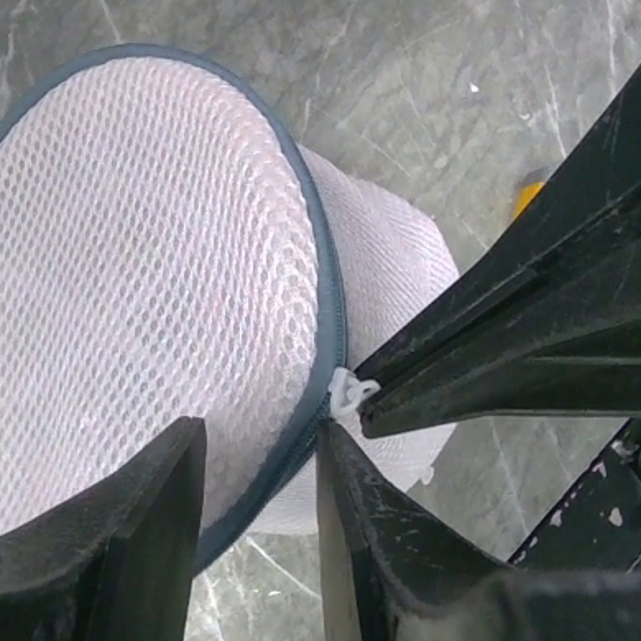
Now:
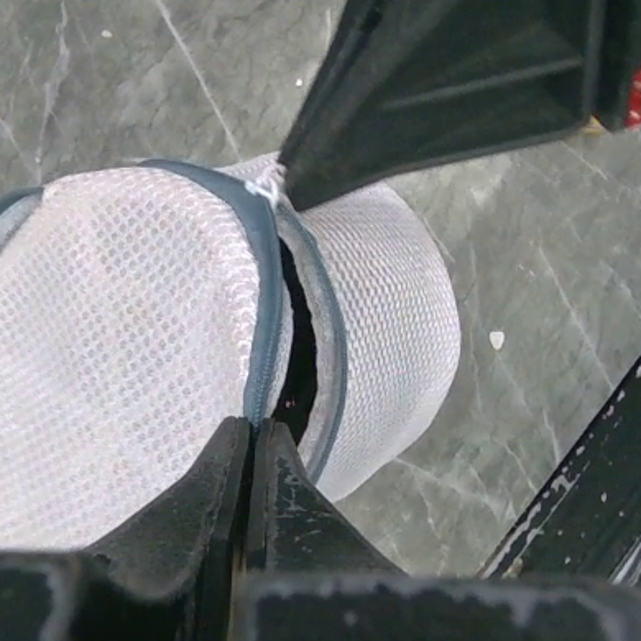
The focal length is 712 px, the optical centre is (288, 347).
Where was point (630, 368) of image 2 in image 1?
[545, 515]
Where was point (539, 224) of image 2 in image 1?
hidden
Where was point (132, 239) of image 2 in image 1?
hidden
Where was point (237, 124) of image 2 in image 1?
hidden
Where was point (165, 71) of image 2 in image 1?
hidden
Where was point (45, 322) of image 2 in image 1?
out of view
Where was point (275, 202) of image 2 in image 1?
moved
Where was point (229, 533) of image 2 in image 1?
on the gripper
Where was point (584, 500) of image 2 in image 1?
out of view
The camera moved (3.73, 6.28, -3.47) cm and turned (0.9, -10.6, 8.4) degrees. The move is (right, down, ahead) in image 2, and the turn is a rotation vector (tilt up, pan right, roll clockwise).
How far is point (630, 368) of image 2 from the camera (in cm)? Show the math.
In image 1: (545, 515)
Lens distortion: small
Without the rotation = (545, 515) rotated by (-0.9, 10.6, -8.4) degrees = (733, 490)
Shift in y = 490 - 368 = 122 px
Pixels from centre = 490 - 347 = 143 px
Depth = (focal length * move down - pixels from centre * move ahead) / shift = (712 * 6.28 - 143 * (-3.47)) / 122 = (4471.36 - (-496.21)) / 122 = 4967.57 / 122 = 40.7 cm
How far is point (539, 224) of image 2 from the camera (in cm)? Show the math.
In image 1: hidden, so can't triangulate
Depth ~ 40.6 cm
